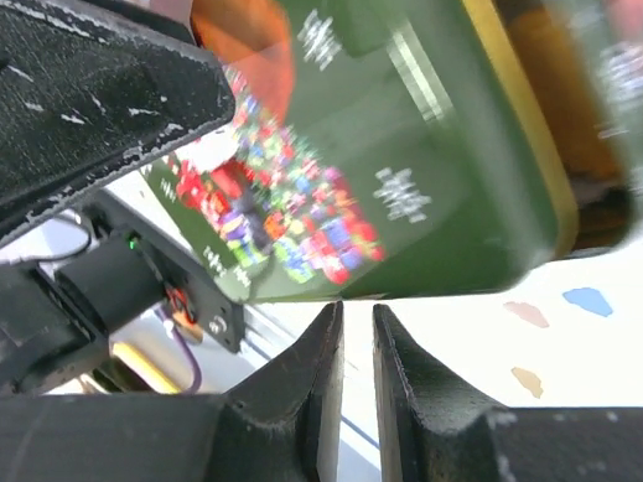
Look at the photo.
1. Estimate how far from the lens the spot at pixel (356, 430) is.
about 13.1 in
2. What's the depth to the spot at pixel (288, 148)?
about 4.6 in
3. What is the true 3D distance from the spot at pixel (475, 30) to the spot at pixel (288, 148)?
about 2.1 in
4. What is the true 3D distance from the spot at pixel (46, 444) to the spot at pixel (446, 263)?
about 3.1 in
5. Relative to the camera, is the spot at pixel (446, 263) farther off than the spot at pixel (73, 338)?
no
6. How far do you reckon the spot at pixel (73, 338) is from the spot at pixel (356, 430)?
about 7.7 in
